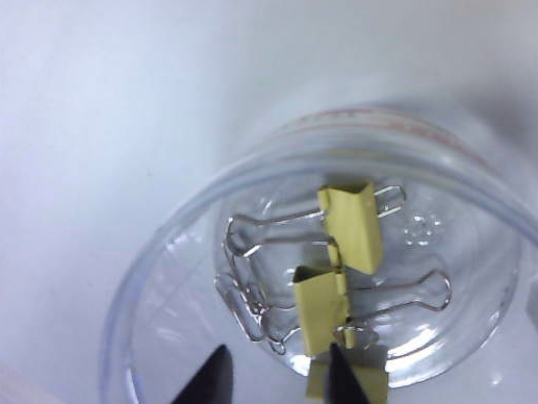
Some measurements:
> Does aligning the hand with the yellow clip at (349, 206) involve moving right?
yep
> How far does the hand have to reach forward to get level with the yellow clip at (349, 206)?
It's 5.1 centimetres.
